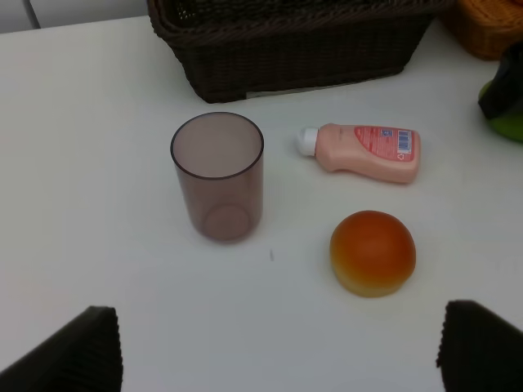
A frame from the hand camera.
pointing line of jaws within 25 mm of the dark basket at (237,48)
No
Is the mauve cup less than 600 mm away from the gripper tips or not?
Yes
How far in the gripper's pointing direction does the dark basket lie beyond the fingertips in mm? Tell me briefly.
380 mm forward.
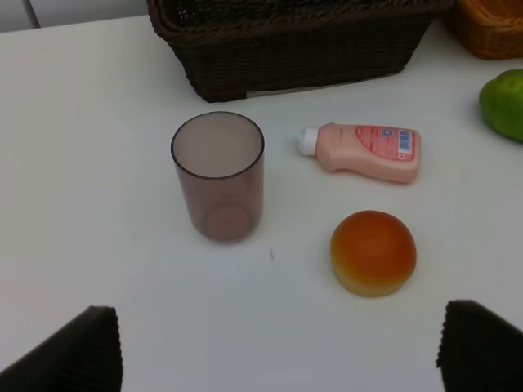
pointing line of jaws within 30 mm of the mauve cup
No
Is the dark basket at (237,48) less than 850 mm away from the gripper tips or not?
Yes
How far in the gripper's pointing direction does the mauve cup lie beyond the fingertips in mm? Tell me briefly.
272 mm forward.
